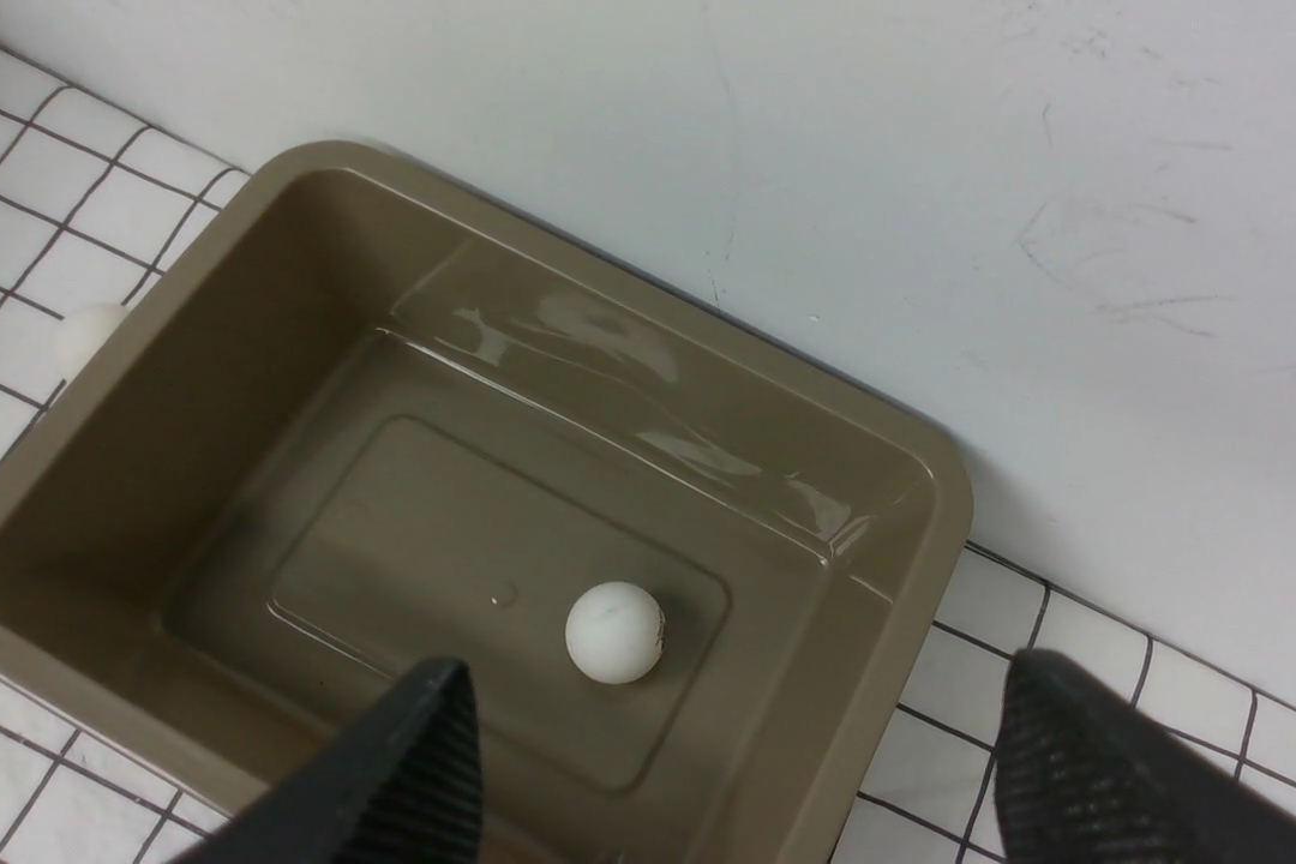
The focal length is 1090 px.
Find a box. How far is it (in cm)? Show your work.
Position in the image: (153, 396)
Opposite edges: (84, 371), (873, 757)
Size in the image = sqrt((873 - 84)^2 + (757 - 371)^2) = 878 px
Actual size: about 30.6 cm
Depth = focal length * actual size / size in the image = 1090 * 30.6 / 878 = 38.0 cm
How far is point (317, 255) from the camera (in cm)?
45.3
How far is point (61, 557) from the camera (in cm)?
39.4
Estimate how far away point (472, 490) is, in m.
0.484
